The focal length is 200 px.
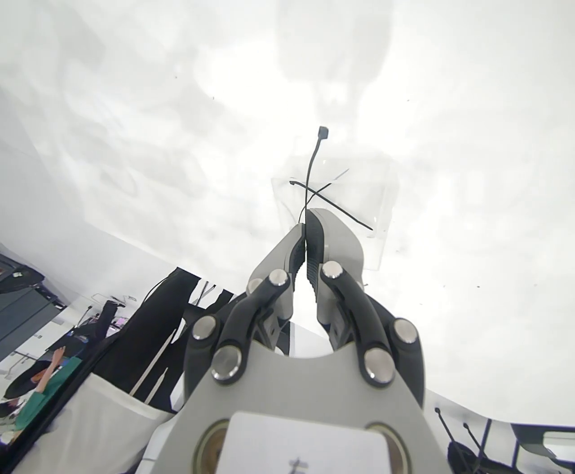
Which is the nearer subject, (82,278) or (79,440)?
(79,440)

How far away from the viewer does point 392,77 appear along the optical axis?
12.9 cm

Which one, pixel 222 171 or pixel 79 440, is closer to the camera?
pixel 222 171

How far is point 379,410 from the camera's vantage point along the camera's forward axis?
0.052 meters

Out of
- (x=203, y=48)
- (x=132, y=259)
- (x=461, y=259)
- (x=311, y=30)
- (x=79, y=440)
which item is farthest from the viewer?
(x=132, y=259)

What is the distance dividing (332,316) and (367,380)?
1.14 inches

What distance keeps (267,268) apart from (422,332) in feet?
1.050

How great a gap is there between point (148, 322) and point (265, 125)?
2.804 ft

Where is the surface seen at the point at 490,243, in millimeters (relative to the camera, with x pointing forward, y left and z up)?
(183, -170, -20)

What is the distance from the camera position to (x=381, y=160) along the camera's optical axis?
16.3cm

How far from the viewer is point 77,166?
0.267 m

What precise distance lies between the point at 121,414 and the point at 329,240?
0.849 meters

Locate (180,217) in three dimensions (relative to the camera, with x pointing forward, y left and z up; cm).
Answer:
(27.8, 17.3, 0.6)

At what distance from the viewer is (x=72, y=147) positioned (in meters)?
0.246

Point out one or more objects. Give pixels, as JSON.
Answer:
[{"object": "black zip tie", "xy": [323, 133]}, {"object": "clear shallow tray", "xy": [382, 241]}]

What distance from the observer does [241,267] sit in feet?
1.042

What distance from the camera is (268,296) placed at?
77 mm

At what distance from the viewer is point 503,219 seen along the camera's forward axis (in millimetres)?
167
